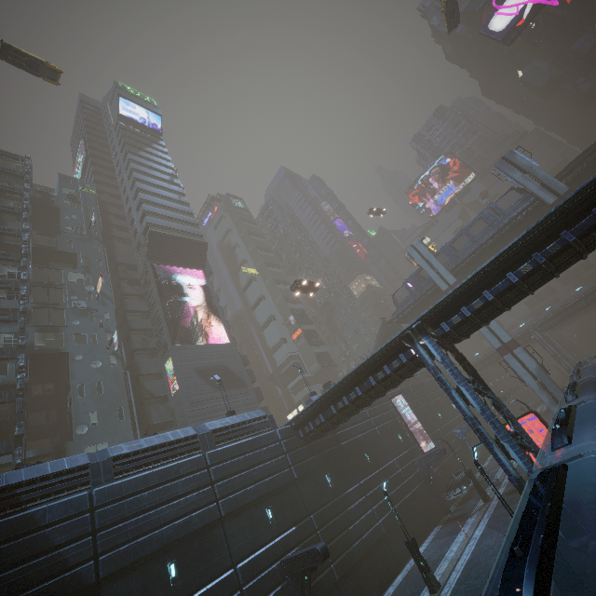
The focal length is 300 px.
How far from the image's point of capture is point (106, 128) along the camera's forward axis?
6625cm

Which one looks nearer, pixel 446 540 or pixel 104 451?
pixel 104 451

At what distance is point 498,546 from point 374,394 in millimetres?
10828

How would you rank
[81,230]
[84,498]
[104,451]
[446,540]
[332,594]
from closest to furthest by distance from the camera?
[84,498]
[104,451]
[332,594]
[446,540]
[81,230]

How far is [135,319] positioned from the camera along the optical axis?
3875cm

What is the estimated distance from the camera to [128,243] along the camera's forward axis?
47.9 m

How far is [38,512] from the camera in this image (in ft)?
42.7

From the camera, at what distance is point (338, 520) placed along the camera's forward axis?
21109 mm

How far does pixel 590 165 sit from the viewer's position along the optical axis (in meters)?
31.2

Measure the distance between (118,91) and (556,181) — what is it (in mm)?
77804

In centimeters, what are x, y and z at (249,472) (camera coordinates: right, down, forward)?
(-322, 1150, 1962)

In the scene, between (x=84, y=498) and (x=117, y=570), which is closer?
(x=117, y=570)

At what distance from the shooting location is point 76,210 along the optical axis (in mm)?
43344

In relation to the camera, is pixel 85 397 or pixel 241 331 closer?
pixel 85 397

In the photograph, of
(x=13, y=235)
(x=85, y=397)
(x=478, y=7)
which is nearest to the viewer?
(x=85, y=397)

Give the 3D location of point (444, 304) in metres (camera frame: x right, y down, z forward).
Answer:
(8.16, 0.34, 16.58)

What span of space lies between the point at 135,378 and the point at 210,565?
24.4 m

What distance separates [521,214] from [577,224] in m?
26.5

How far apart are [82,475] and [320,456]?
15.9 m

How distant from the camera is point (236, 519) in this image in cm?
1755

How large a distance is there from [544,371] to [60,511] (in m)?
41.3

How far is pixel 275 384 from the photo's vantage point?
63.8 metres

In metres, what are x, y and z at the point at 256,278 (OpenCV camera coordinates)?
(-10.13, -4.67, 72.88)
